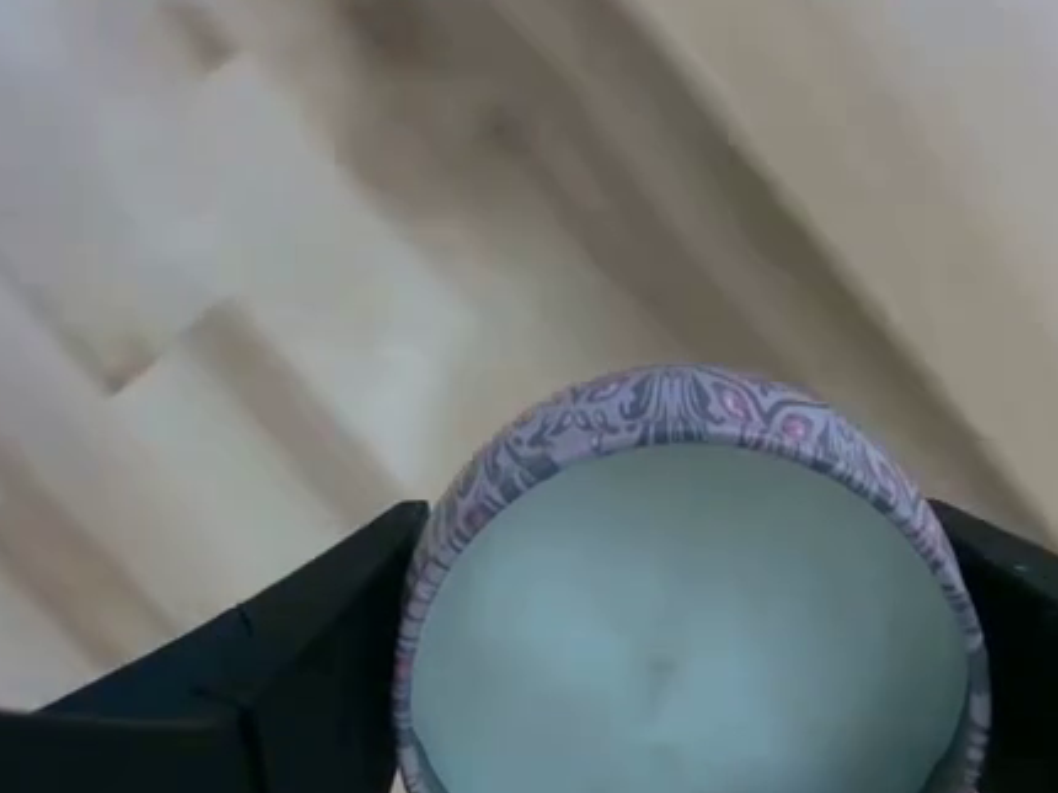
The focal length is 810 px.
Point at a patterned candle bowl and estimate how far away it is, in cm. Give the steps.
Pixel: (695, 658)
Endpoints: (404, 610), (973, 610)
Size in pixels = 973 − 404 = 569 px
True size ≈ 5.7 cm
Depth = focal length × true size / size in pixels = 810 × 5.7 / 569 = 8.1 cm
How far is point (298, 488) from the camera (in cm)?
22.1
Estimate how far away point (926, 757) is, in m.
0.087
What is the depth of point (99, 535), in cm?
22.2
